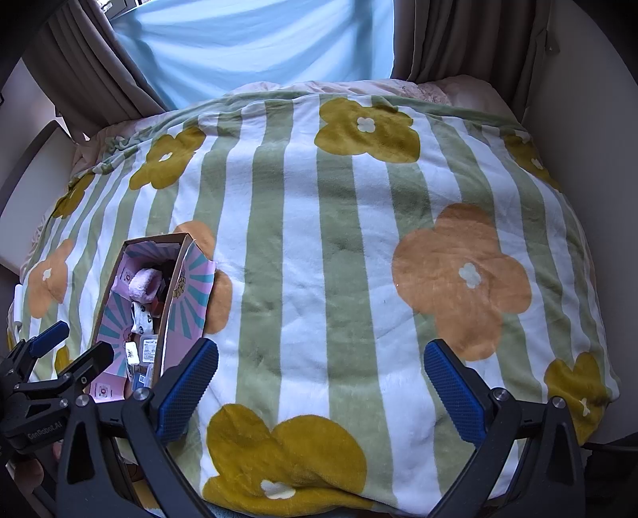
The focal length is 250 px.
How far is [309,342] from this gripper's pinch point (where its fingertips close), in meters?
0.239

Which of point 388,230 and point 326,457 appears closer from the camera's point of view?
point 326,457

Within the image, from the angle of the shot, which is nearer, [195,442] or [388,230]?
[195,442]

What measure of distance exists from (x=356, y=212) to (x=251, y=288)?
229mm

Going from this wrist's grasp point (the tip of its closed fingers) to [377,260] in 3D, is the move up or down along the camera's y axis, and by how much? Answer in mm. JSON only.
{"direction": "up", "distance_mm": 53}

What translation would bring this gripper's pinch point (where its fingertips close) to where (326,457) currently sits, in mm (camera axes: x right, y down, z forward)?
(8, 193, 107)

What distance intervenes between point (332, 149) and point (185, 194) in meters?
0.351

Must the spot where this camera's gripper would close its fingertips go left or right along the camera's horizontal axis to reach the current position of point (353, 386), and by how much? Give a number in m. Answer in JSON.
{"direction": "right", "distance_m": 0.047}

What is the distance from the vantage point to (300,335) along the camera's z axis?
0.362m

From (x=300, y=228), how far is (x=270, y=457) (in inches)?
14.77

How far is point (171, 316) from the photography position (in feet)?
0.959

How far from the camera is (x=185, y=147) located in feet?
1.826

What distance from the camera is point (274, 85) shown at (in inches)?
23.30

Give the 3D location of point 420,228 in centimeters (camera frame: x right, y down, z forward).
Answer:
(18.2, -7.7, 40.8)

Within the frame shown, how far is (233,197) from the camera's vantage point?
1.570ft

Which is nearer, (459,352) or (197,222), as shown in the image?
(459,352)

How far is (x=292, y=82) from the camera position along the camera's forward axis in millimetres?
796

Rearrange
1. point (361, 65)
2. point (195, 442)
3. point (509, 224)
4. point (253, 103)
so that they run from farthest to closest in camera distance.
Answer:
point (361, 65)
point (253, 103)
point (509, 224)
point (195, 442)

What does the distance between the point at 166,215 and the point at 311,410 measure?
500 millimetres

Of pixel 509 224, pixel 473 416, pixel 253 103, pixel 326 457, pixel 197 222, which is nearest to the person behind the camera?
pixel 473 416

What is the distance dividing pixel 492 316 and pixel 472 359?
0.277 ft

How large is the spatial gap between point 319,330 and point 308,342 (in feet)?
0.078

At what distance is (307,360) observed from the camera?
345 mm

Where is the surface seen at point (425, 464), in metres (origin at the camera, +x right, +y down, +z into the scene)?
(0.139, 0.252, 0.220)

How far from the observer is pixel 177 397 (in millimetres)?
71

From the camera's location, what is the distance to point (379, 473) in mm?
216

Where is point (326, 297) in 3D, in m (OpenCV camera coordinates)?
(0.012, 0.042, 0.387)
